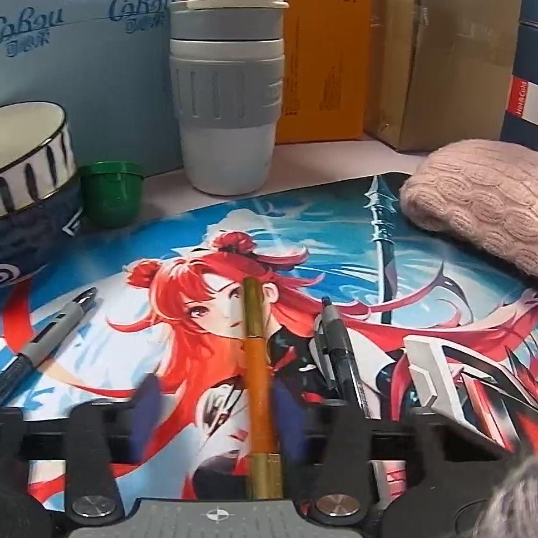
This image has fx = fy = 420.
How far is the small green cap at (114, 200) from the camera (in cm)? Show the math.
Real span ≈ 4.4 cm
Endpoints: (110, 161), (117, 228)
Span in pixels = √((117 − 110)² + (228 − 161)²) = 67 px
Depth = focal length × real span / span in pixels = 420 × 4.4 / 67 = 27.6 cm
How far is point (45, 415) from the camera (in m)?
0.159
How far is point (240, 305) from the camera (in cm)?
21.1
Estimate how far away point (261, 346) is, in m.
0.179
